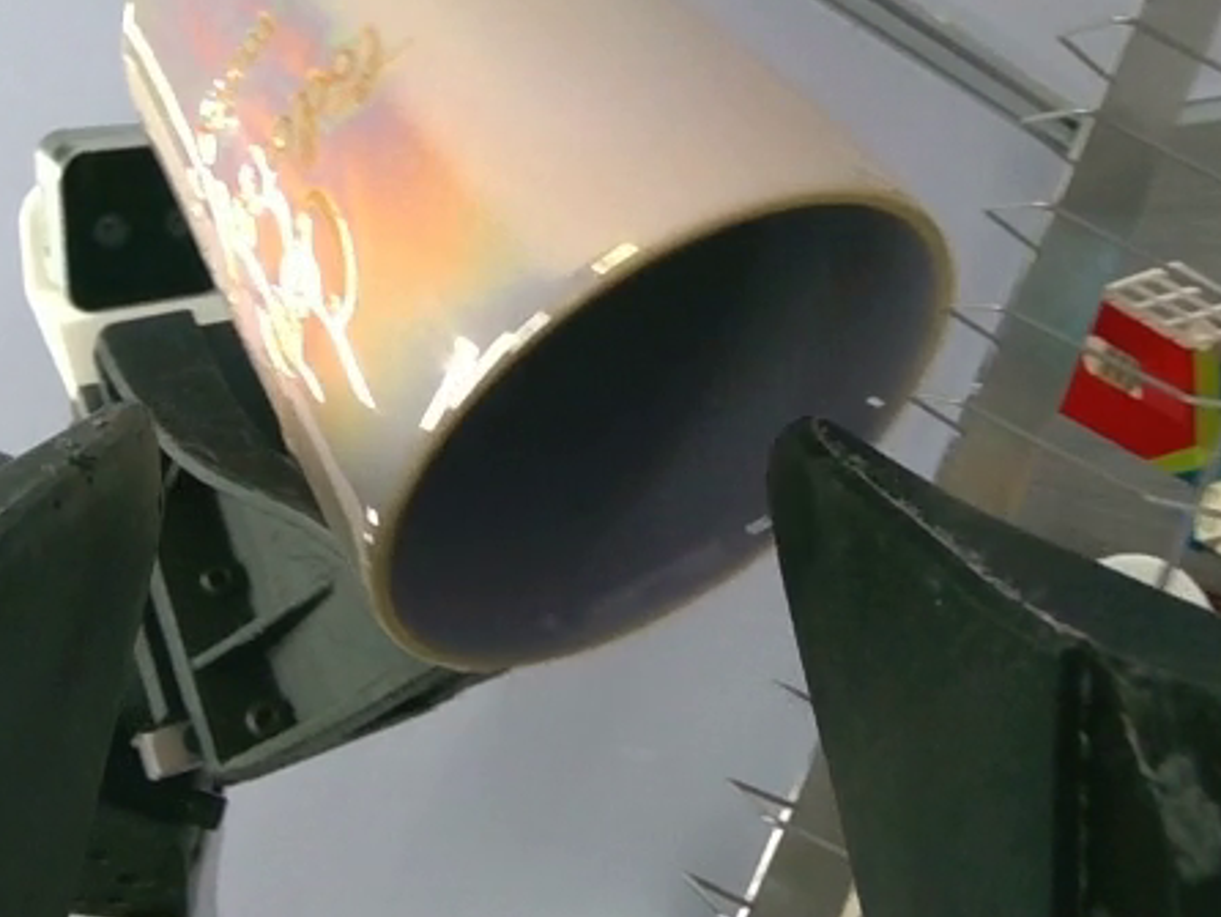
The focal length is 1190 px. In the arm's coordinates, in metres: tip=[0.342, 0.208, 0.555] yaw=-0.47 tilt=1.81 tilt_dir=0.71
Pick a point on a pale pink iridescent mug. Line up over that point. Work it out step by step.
Pale pink iridescent mug: at (576, 266)
Where the gripper would land: (462, 431)
Offset right in the image ~ 0.032 m
Offset up in the image ~ -0.019 m (as if seen from straight overhead; perspective puts the point's pixel above the landing spot)
Image right, in the arm's axes = (cos(yaw), sin(yaw)) = (cos(-0.47), sin(-0.47)) = (0.892, -0.453)
Image up, in the arm's axes = (-sin(yaw), cos(yaw)) = (0.453, 0.892)
Move = offset right * image right + offset up * image up = 0.032 * (0.892, -0.453) + (-0.019) * (0.453, 0.892) = (0.020, -0.031) m
Goal = tip + move = (0.342, 0.208) + (0.020, -0.031) = (0.362, 0.177) m
Length of the move = sqrt(0.020**2 + (-0.031)**2) = 0.037 m
Lined up before moving (within 0.02 m)? 0.037 >= 0.02, so no
